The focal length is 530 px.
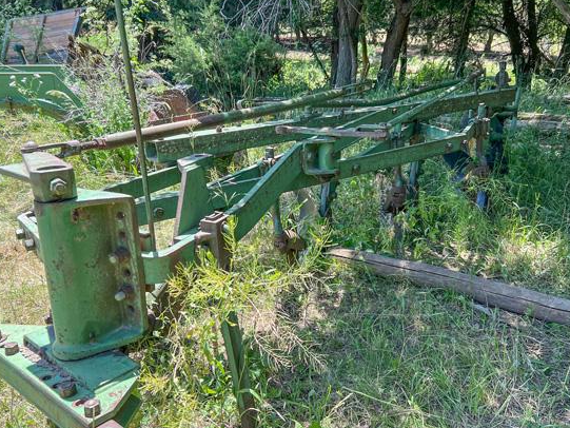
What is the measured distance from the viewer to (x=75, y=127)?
18.9 ft

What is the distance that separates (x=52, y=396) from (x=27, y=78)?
5.17m

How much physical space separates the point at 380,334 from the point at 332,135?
3.85 ft

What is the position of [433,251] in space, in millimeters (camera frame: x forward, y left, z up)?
(3907, -1109, -280)

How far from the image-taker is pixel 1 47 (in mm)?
10391

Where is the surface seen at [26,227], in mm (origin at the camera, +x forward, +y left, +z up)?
(2282, 1112, -57)

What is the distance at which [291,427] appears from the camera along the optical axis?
240 cm

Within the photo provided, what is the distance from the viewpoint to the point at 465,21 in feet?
32.3

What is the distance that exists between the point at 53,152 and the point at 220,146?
8.95 feet

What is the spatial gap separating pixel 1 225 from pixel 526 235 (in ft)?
14.3

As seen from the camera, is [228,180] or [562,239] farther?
[562,239]

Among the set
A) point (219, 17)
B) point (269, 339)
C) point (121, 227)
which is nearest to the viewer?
point (121, 227)

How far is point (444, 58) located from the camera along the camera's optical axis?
1071 cm

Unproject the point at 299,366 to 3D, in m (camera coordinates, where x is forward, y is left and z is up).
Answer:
(2.81, -0.08, -0.82)

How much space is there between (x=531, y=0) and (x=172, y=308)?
32.4ft

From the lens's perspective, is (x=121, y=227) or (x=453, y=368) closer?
(x=121, y=227)

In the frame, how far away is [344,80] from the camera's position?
392 inches

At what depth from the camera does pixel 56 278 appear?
6.14 feet

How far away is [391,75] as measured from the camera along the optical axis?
990 centimetres

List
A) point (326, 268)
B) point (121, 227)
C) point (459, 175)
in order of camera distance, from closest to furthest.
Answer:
point (121, 227) < point (326, 268) < point (459, 175)

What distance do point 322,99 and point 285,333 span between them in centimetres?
178

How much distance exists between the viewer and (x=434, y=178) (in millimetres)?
5099
